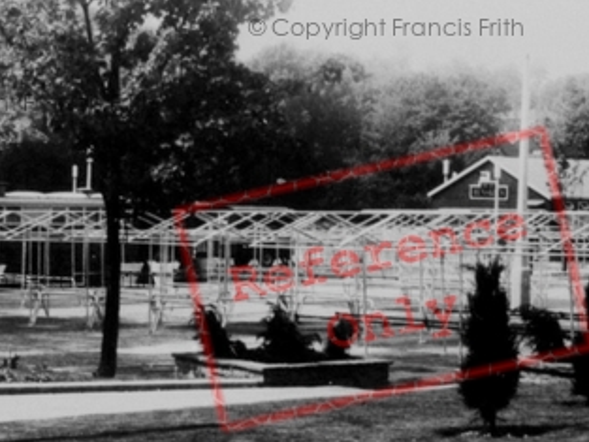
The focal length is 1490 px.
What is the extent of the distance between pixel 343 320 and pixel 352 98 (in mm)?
43134

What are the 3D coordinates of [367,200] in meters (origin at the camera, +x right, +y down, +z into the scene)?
(3.57, -1.01, 72.63)

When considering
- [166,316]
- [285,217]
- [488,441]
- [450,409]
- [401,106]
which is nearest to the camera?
[488,441]

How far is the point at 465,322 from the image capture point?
12.7m

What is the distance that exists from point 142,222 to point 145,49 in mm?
21416

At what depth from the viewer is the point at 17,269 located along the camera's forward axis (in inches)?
2277

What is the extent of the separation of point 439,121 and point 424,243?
45957mm

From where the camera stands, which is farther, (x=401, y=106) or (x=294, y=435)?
(x=401, y=106)

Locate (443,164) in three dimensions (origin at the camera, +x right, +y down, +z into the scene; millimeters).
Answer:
(7941, -3020, 79717)

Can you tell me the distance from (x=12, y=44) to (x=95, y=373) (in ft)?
15.9

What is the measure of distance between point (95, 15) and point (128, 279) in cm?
3582

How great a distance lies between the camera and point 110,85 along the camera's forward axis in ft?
61.2

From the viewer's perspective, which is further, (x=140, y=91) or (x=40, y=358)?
(x=40, y=358)

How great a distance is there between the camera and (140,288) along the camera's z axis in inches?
1853

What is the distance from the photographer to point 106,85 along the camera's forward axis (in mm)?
18671

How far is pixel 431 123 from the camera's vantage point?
3042 inches

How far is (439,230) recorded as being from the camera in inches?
1347

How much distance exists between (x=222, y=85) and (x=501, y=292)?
671 centimetres

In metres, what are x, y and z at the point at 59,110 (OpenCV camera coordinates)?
(-2.82, -1.33, 18.22)

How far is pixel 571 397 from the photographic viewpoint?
1593 cm

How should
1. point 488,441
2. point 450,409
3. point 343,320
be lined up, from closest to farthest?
point 488,441 → point 450,409 → point 343,320

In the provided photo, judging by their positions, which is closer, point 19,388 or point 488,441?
point 488,441

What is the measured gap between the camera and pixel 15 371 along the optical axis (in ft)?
61.2
